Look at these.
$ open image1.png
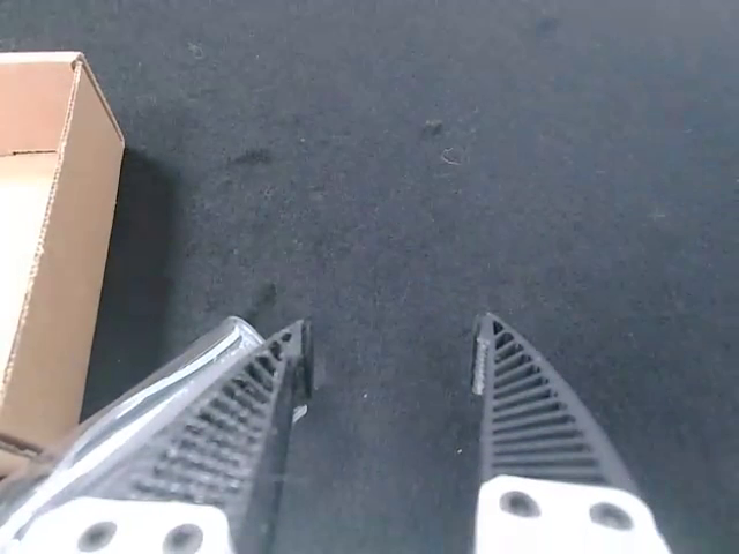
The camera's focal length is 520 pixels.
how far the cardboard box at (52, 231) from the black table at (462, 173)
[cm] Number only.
17
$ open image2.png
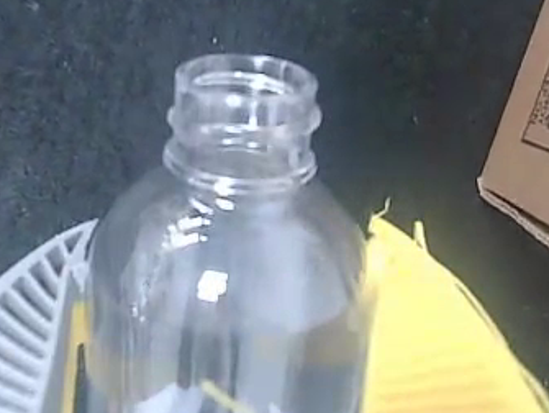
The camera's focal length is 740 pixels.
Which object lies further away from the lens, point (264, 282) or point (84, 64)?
point (84, 64)
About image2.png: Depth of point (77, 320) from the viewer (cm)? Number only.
11
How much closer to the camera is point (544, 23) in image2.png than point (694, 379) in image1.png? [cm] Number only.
3
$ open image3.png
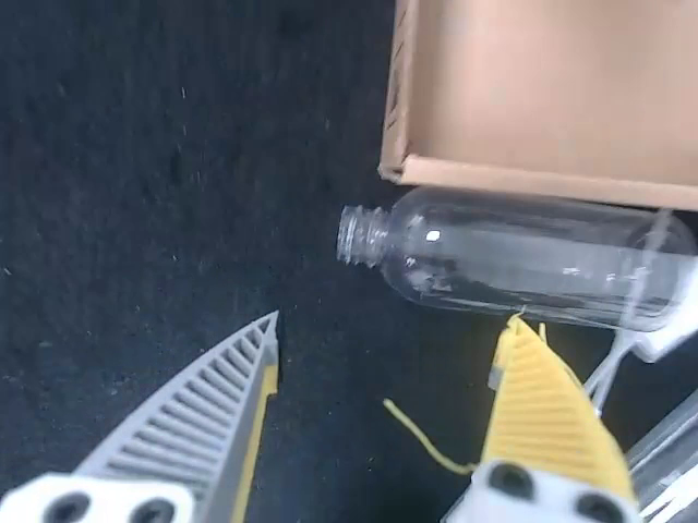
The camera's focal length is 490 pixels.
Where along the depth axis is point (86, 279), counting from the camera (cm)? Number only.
18
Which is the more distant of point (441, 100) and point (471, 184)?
point (441, 100)
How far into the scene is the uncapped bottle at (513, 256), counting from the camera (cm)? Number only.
15
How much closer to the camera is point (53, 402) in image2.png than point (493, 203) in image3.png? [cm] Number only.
6
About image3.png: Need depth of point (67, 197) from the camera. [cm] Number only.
18
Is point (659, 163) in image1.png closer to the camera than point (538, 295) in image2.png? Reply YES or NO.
NO.
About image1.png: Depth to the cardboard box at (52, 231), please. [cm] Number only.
17
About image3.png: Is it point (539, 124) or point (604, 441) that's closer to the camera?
point (604, 441)
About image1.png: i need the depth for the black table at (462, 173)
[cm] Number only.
25
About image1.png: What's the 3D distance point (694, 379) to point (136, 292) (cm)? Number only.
22
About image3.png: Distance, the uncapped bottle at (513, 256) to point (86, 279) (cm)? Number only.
15
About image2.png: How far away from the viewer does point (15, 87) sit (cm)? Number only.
17
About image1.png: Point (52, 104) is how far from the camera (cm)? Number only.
22
